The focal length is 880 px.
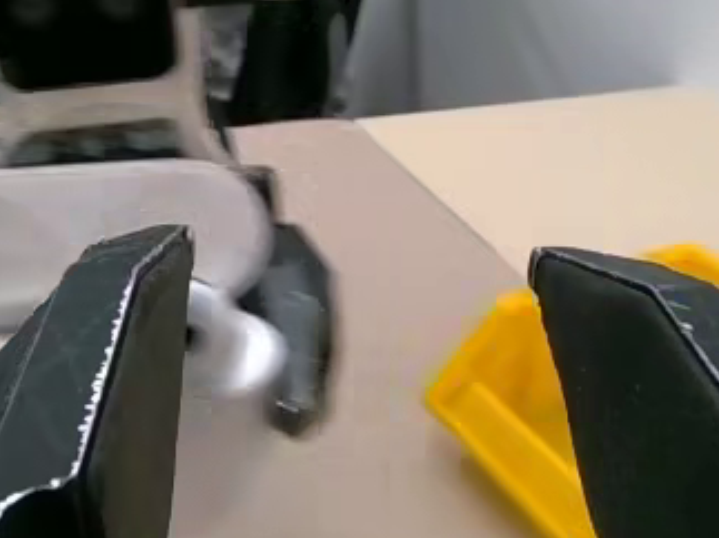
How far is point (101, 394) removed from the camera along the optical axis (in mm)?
65

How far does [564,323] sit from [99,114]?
12.4 centimetres

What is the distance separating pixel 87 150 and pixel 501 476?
0.846 feet

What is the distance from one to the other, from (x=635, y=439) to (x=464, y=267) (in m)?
0.510

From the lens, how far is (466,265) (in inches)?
23.32

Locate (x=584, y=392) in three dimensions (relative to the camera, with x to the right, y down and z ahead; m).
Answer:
(0.023, 0.013, 0.095)

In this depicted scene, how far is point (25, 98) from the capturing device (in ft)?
0.589

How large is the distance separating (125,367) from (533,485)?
0.331 meters

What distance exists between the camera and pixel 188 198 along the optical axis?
17.8cm

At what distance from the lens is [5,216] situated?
0.551ft

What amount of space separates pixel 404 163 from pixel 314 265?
0.532 metres

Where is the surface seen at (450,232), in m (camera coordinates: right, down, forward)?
(0.064, -0.027, 0.631)

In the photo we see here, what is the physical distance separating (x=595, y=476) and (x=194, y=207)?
10.9cm

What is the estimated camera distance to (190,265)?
97 mm

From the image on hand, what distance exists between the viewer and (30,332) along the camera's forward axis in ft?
0.235

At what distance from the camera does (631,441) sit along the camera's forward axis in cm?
8.3

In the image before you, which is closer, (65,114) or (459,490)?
(65,114)

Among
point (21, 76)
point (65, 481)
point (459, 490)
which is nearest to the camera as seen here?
point (65, 481)

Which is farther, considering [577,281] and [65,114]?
[65,114]

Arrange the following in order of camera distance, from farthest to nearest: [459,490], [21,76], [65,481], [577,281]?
1. [459,490]
2. [21,76]
3. [577,281]
4. [65,481]

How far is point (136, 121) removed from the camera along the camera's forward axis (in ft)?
0.626

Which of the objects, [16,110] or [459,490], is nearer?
[16,110]

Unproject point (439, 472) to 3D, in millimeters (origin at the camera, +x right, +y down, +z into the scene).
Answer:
(37, 94, 418)
